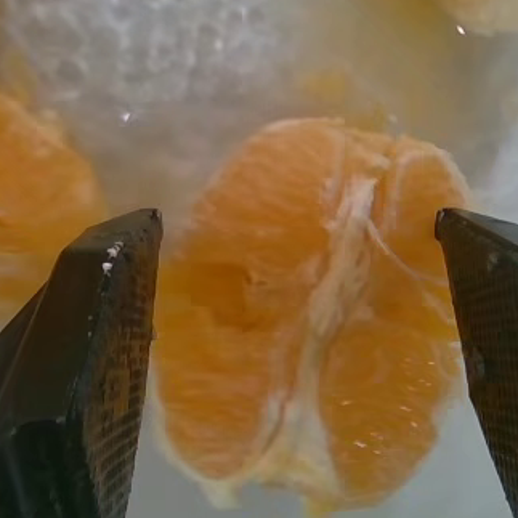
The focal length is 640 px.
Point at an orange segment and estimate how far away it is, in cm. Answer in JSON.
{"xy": [315, 307], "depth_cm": 10.6}
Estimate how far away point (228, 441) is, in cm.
10.3
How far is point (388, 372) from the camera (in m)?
0.107
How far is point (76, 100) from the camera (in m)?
0.106
